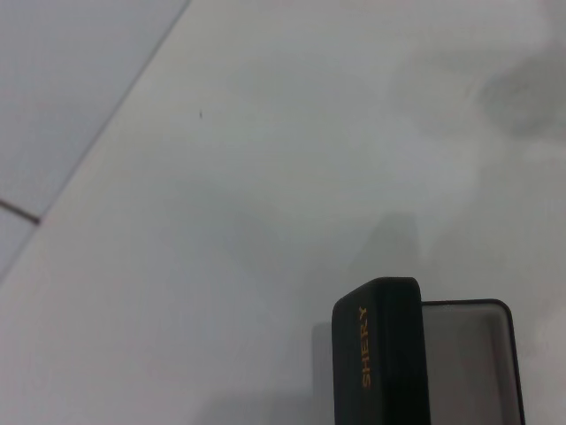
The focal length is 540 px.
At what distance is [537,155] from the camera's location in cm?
31.6

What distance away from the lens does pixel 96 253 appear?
38.2 centimetres

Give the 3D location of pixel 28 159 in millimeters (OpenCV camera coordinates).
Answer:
(-181, -40, 396)

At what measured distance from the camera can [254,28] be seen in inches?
16.00

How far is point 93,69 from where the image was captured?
0.40 m

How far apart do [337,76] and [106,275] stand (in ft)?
0.69

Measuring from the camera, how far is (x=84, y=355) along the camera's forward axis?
0.36 m

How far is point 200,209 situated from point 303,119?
94 millimetres

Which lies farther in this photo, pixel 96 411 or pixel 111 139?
pixel 111 139

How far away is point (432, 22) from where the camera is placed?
14.35 inches

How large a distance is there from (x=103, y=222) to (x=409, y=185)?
0.707 ft

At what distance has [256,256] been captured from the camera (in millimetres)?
346

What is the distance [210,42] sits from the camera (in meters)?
0.41

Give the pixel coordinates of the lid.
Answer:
(364, 346)

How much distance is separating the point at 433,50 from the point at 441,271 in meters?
0.15

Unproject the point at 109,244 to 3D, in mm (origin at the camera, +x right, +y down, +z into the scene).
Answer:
(-118, 21, 382)

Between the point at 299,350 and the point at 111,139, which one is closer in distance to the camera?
the point at 299,350
